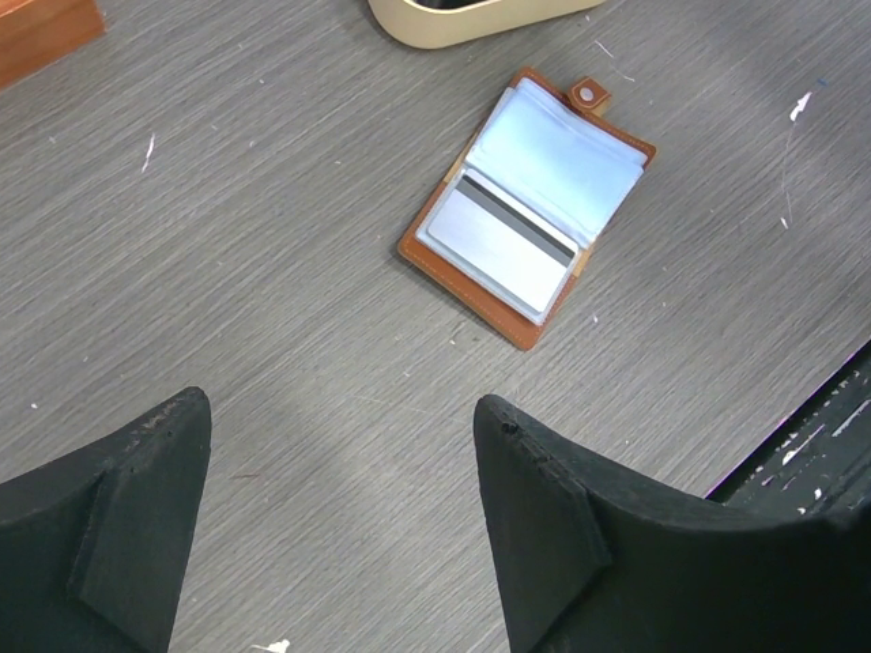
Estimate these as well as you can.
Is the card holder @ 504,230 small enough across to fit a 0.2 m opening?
yes
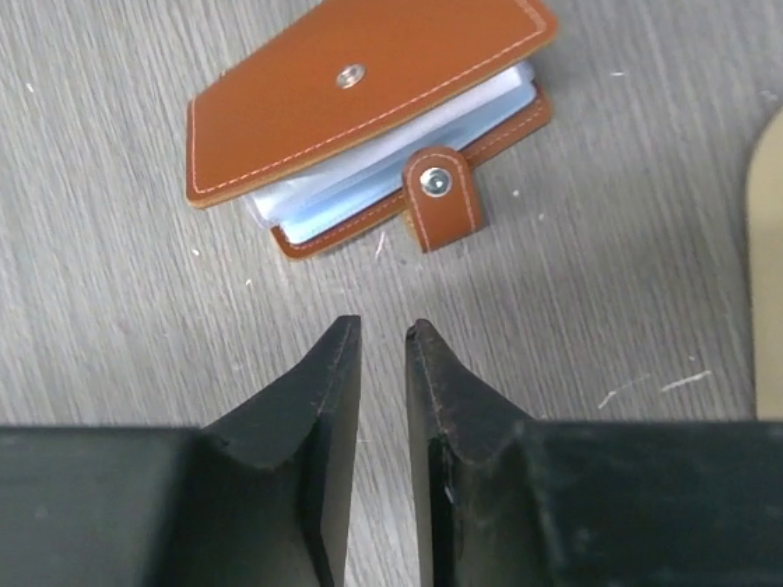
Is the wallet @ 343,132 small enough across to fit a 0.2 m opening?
yes
